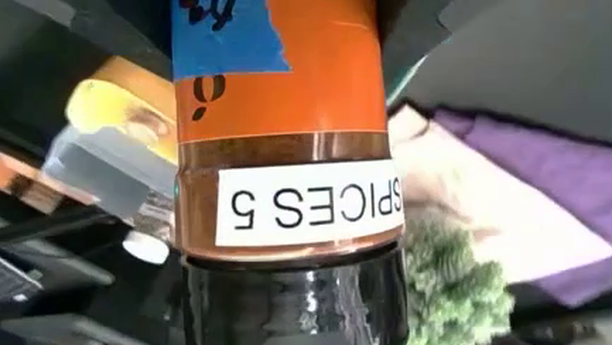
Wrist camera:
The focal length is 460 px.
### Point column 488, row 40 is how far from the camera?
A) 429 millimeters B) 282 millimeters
B

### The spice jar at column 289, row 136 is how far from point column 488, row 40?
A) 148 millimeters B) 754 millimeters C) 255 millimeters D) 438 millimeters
C

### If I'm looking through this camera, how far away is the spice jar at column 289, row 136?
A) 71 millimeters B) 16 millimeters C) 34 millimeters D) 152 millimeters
A

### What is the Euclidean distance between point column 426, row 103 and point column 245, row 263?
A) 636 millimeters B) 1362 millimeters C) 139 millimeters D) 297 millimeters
D

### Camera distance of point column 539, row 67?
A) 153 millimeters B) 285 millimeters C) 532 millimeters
B

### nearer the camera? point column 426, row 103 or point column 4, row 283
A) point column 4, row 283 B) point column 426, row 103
B

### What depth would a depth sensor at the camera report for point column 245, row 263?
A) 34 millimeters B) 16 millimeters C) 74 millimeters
C

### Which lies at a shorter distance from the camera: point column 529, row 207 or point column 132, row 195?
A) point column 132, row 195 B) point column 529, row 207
B

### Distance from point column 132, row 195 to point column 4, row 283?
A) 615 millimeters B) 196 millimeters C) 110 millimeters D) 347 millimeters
A

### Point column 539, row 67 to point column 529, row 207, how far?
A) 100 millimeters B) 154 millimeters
B

